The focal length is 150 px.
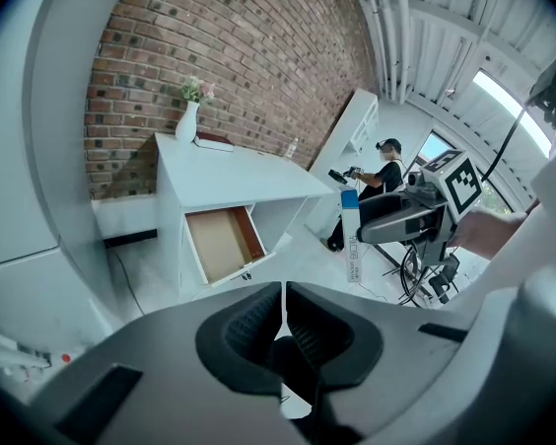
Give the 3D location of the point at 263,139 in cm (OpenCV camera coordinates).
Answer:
(-13.8, -75.5, 123.2)

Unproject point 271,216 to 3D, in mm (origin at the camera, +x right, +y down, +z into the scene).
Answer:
(-62, -57, 1420)

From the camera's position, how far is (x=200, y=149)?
2.333ft

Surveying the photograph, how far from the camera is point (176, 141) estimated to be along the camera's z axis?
649 mm

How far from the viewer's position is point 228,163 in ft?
2.472

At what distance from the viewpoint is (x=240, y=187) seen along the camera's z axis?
61.6cm

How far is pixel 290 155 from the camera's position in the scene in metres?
1.437

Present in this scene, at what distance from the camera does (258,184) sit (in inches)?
29.02

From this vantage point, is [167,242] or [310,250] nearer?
[167,242]

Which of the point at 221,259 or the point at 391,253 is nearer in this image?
the point at 221,259

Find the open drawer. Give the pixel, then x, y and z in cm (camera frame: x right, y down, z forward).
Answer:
(223, 244), at (-26.0, 10.5, 68.8)

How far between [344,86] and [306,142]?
0.930 meters

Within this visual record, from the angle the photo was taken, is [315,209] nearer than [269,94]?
No

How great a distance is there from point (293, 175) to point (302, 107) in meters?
0.765

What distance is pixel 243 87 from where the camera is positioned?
0.755 metres

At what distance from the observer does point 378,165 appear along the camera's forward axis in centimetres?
256.9

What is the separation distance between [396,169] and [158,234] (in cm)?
225.6

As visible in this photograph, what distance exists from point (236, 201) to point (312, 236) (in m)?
1.857

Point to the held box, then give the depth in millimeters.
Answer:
(350, 238), 187 millimeters
